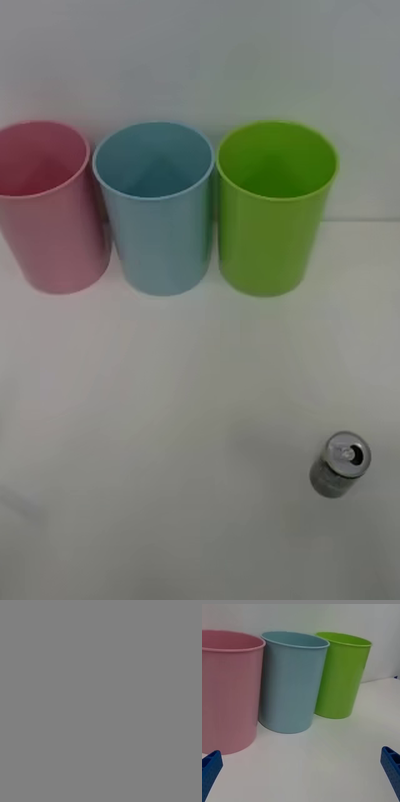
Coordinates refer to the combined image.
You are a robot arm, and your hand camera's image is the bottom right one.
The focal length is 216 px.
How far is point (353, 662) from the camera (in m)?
0.571
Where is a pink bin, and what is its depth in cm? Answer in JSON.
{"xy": [217, 689], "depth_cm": 37.8}
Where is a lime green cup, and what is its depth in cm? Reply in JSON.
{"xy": [340, 674], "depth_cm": 57.9}
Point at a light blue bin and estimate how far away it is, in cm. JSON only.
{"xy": [290, 680], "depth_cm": 47.5}
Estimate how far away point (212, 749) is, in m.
0.425
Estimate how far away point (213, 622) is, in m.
0.481
